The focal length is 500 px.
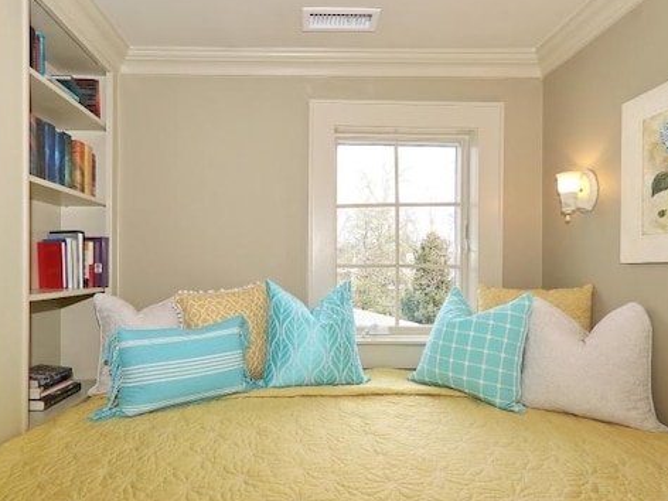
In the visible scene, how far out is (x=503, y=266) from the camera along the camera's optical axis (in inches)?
106

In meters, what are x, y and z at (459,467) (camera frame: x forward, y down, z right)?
(1.29, 0.57, 0.33)

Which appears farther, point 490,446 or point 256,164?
point 256,164

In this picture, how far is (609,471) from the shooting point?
128 cm

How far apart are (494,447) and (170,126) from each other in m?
2.16

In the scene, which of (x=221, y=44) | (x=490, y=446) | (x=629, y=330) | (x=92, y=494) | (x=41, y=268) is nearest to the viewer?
(x=92, y=494)

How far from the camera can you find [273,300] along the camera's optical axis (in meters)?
2.15

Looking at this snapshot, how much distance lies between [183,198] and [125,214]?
312mm

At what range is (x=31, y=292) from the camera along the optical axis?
1960 millimetres

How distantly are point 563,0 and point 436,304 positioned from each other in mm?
1533

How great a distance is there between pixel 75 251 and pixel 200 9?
119 cm

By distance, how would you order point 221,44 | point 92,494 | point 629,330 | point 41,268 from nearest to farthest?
point 92,494 → point 629,330 → point 41,268 → point 221,44

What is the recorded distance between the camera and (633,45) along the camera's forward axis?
2.01 metres

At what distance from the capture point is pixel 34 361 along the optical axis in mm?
2295

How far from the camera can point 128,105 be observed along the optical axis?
104 inches

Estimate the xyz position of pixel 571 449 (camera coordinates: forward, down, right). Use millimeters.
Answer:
(1426, 571, 680)

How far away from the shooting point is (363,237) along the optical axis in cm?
279

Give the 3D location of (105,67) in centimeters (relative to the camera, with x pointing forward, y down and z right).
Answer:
(244, -88, -110)

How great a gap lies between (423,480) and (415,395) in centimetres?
77

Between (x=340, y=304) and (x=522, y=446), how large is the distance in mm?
941

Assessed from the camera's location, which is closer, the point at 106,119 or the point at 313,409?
the point at 313,409

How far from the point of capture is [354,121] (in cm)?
267

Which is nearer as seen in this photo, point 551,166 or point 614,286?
point 614,286
